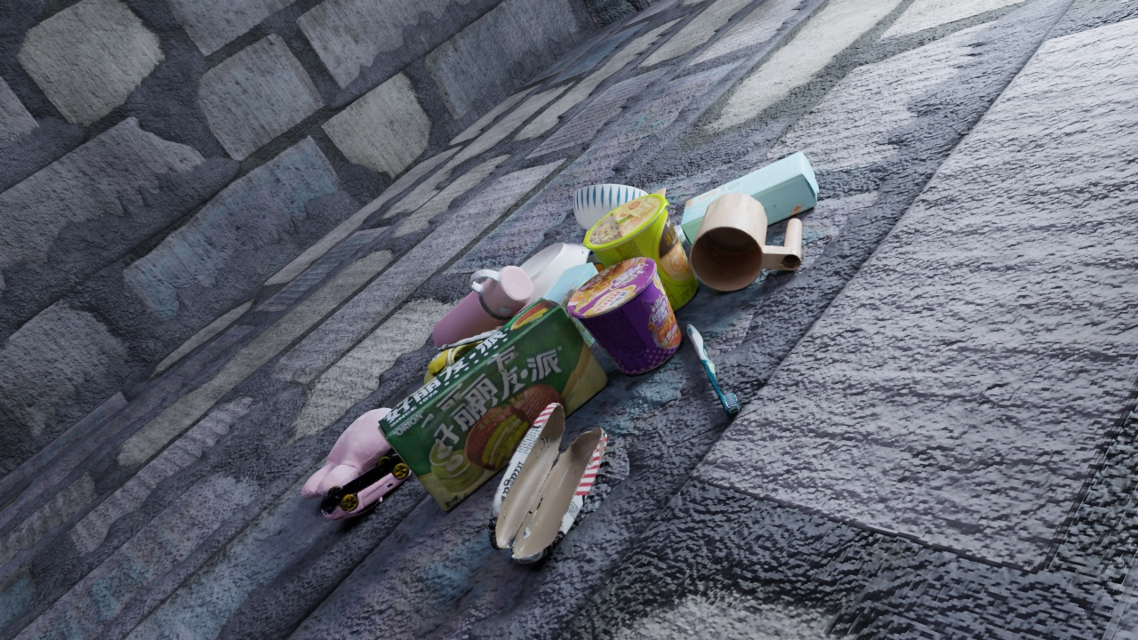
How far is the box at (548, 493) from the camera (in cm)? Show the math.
Endpoints: (562, 406), (493, 546)
Real size ≈ 14.7 cm
Size in the image = √((562 − 493)² + (546 − 406)²) = 156 px
Focal length ≈ 820 px
Depth = focal length × real size ÷ size in the image = 820 × 14.7 ÷ 156 = 77.3 cm
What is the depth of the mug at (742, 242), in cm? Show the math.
Endpoints: (689, 253), (802, 253)
Real size ≈ 13.4 cm
Size in the image = 802 − 689 = 113 px
Depth = focal length × real size ÷ size in the image = 820 × 13.4 ÷ 113 = 97.2 cm
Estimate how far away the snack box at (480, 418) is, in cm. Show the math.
Endpoints: (410, 469), (581, 334)
Real size ≈ 24.4 cm
Size in the image = √((581 − 410)² + (469 − 334)²) = 218 px
Depth = focal length × real size ÷ size in the image = 820 × 24.4 ÷ 218 = 91.8 cm
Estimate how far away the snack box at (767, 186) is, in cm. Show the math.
Endpoints: (683, 232), (815, 174)
Real size ≈ 18.9 cm
Size in the image = √((815 − 683)² + (232 − 174)²) = 144 px
Depth = focal length × real size ÷ size in the image = 820 × 18.9 ÷ 144 = 107.6 cm
